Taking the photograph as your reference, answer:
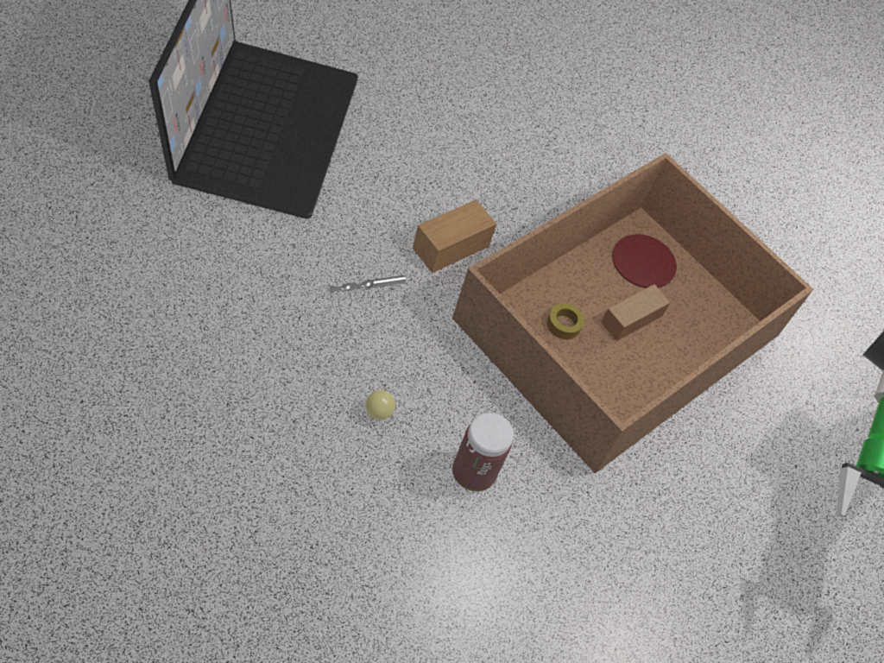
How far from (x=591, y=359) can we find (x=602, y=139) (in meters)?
0.439

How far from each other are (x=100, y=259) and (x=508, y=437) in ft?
2.043

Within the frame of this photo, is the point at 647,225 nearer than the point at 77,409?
No

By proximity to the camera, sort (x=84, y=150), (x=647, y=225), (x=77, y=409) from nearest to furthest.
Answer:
(x=77, y=409) < (x=84, y=150) < (x=647, y=225)

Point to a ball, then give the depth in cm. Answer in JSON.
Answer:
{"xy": [380, 405], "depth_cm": 148.5}

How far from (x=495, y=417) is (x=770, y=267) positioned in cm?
51.1

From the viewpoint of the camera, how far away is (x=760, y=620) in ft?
4.766

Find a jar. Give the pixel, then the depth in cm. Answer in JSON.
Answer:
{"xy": [483, 451], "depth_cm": 139.4}

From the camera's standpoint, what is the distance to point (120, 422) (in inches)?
57.00

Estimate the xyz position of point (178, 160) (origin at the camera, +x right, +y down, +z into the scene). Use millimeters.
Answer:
(-384, -249, 1663)

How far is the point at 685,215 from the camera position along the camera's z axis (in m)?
1.738

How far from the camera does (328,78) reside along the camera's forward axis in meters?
1.829

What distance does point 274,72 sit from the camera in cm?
181.4

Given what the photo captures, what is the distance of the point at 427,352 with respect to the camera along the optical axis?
5.210 ft

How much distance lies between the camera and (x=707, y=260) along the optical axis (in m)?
1.747

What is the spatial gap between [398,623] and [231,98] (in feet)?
2.818

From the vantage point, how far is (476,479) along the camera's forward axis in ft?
4.750

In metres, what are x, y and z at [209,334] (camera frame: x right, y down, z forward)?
(-0.314, 0.004, 1.542)

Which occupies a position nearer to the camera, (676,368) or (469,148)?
(676,368)
